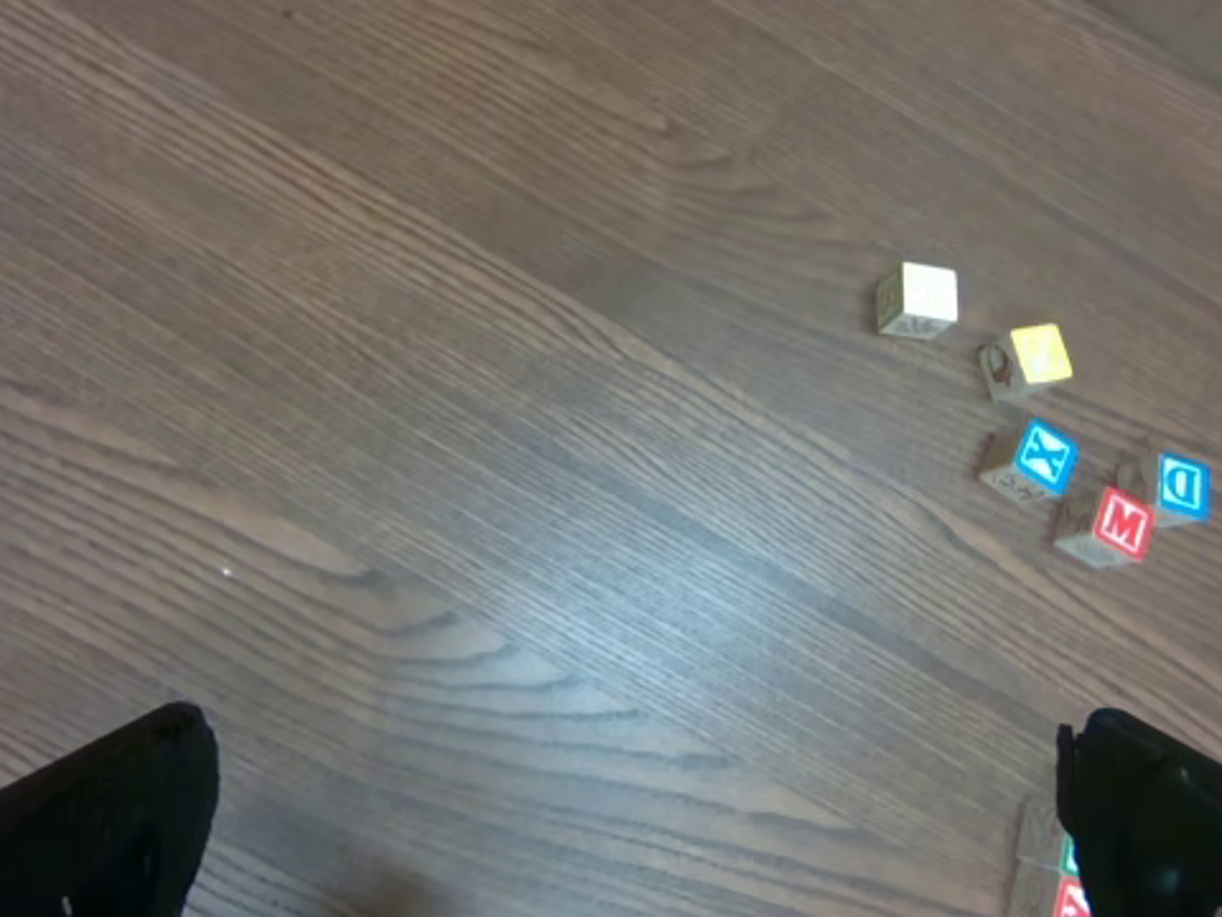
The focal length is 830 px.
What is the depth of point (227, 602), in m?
0.35
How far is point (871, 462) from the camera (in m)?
0.43
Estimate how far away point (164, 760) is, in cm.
8.4
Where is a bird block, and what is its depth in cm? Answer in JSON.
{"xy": [917, 294], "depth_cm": 42.2}
